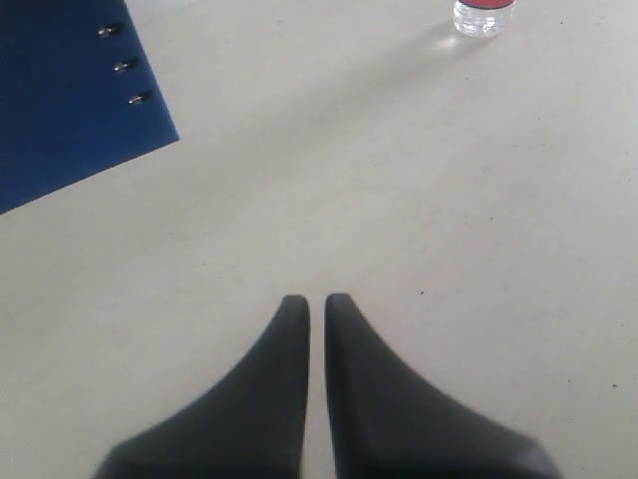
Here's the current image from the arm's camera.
What's the distance from my viewpoint to pixel 608,257?

~38.8 cm

Determine the distance from pixel 608,257 to pixel 32,424.

~44.1 cm

Let me check the distance from pixel 532,170 to pixel 135,300.

~36.1 cm

